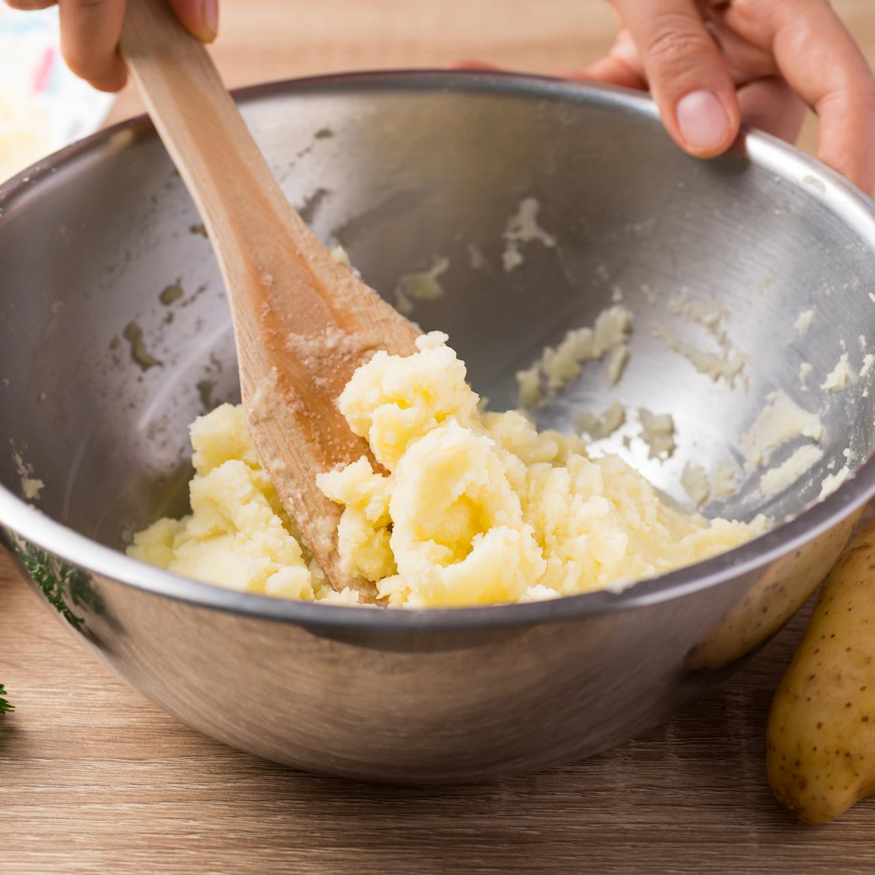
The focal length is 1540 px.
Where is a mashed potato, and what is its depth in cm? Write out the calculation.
Location: (434, 503)
Endpoints: (141, 534), (762, 521)
Apparent size = sqrt((762 - 141)^2 + (534 - 521)^2) = 621 px
True size ≈ 16.0 cm
Depth = focal length * true size / apparent size = 1540 * 16.0 / 621 = 39.7 cm
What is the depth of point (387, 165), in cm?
48.2
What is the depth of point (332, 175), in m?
0.483
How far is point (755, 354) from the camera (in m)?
0.456
